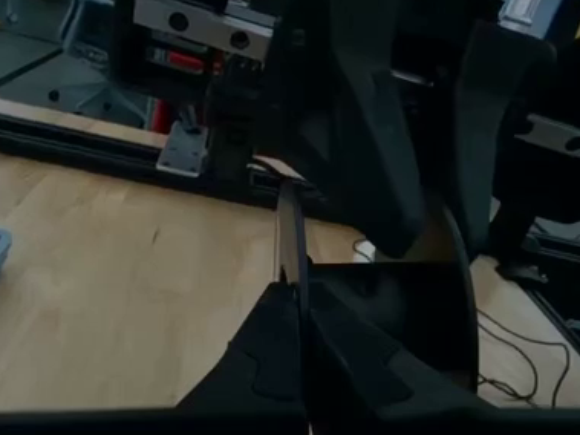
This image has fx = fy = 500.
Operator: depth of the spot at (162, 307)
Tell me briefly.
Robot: Along the camera's viewing axis, the spot at (162, 307) is 38.1 cm out.
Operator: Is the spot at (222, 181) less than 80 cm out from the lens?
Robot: yes
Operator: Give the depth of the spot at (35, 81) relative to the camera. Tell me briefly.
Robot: The spot at (35, 81) is at a depth of 292.0 cm.
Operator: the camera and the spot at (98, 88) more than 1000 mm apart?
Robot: yes
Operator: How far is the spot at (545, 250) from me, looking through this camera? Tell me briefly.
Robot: The distance from the camera to the spot at (545, 250) is 66.4 cm.
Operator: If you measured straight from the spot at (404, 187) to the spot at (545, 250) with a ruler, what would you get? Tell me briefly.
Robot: Between the spot at (404, 187) and the spot at (545, 250), the distance is 63.0 cm.
